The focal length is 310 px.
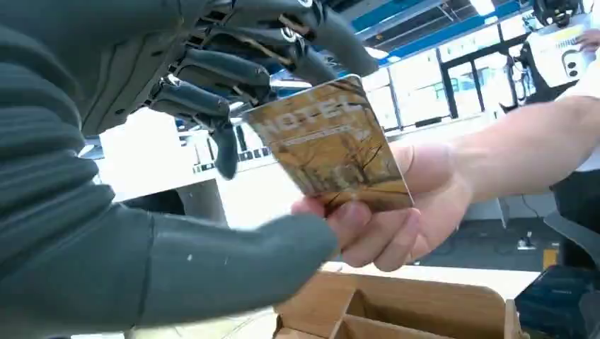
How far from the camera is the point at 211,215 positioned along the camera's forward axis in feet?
2.348
